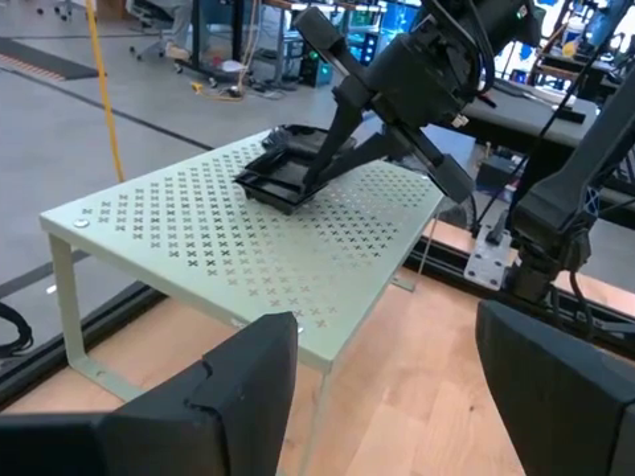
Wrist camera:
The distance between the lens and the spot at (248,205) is 36 centimetres.
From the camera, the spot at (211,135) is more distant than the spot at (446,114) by 284 centimetres.
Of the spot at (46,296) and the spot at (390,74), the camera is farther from the spot at (46,296).
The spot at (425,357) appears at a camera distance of 45 centimetres.
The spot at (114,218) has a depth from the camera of 31 centimetres.
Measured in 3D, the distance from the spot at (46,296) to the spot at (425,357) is 159 centimetres.
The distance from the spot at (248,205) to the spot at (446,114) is 17 centimetres.
